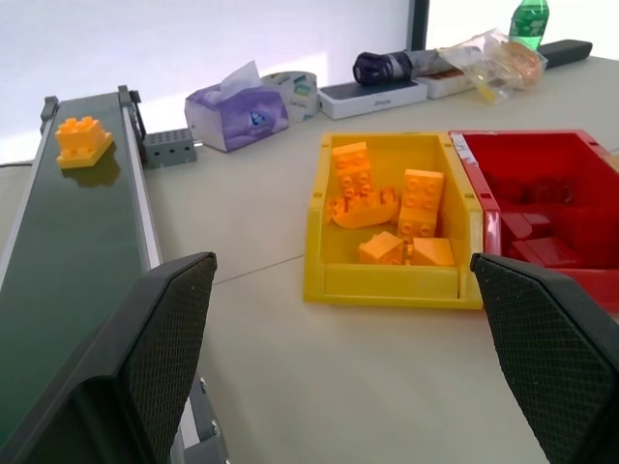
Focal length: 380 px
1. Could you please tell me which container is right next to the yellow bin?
The red bin.
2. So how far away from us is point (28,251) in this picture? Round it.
0.25 meters
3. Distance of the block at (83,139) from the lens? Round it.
0.37 meters
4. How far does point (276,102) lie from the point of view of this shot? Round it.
0.56 meters
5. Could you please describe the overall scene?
A light-coloured tabletop holds open plastic bins with toy building bricks in them, and a dark conveyor-like strip runs along the left side with an orange brick piece on it. Various items, including a purple tissue pack and some boxes, sit towards the back. Two dark gripper fingers reach in from the lower edges of the view.
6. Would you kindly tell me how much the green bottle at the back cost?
I can't tell its price from the photo.
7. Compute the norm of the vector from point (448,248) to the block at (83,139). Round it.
0.35 meters
